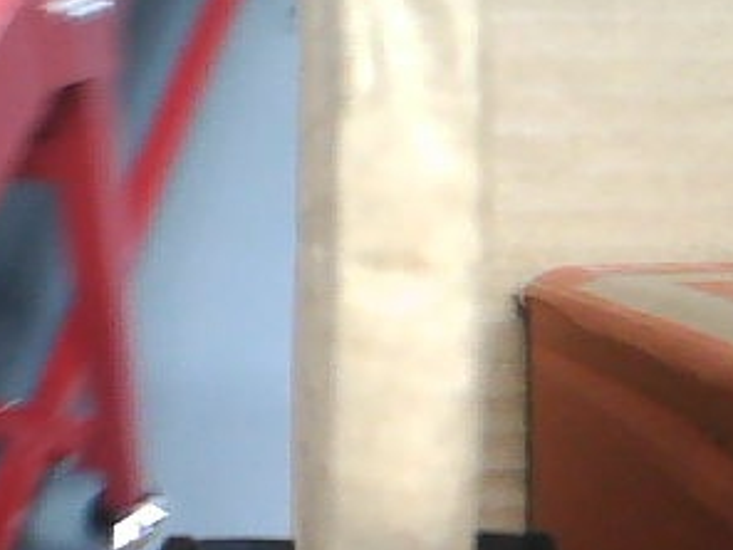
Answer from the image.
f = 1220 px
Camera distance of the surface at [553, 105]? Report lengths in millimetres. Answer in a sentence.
The surface at [553, 105] appears at a camera distance of 249 mm.

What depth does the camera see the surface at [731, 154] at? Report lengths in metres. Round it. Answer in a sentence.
Along the camera's viewing axis, the surface at [731, 154] is 0.25 m out.

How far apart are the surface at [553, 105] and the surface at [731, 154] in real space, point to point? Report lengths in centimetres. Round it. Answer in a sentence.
distance from the surface at [553, 105] to the surface at [731, 154] is roughly 4 cm

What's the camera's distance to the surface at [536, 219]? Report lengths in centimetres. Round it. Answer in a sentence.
The distance from the camera to the surface at [536, 219] is 24 cm.

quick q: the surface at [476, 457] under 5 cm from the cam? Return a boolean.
False

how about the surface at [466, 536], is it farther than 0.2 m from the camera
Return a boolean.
False

